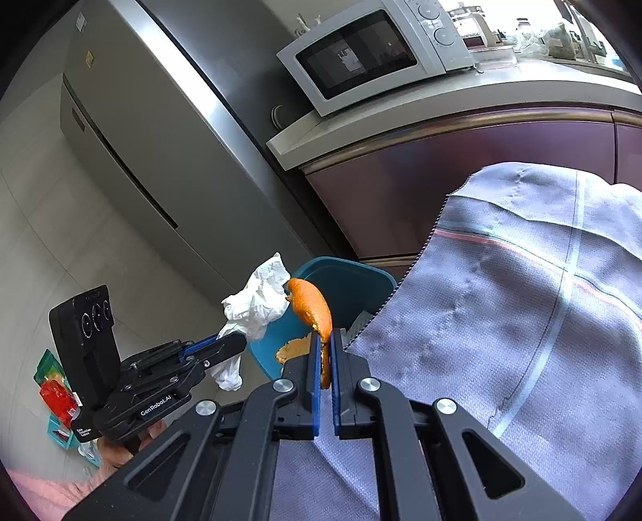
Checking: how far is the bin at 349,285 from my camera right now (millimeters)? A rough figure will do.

388

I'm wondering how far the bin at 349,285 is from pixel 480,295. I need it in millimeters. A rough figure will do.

250

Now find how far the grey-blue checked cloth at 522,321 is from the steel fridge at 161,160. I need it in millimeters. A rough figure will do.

792

